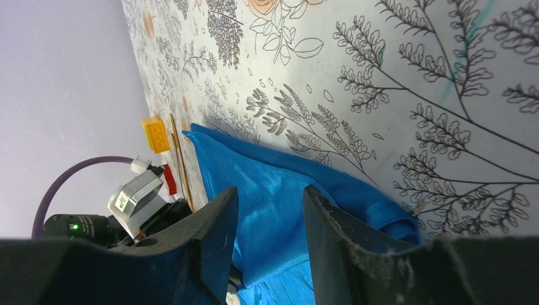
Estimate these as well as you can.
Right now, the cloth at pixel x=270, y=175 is 2.8cm from the gripper tips.
